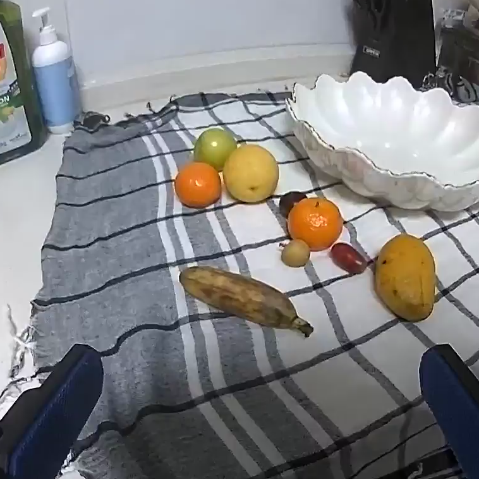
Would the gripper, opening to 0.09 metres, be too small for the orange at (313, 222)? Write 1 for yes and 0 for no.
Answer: 0
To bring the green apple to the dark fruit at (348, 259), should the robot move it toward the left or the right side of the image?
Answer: Right
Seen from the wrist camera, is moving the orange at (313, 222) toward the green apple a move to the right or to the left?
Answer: Left
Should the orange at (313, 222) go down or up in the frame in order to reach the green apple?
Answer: Up
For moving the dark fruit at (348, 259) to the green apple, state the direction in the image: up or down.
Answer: Up
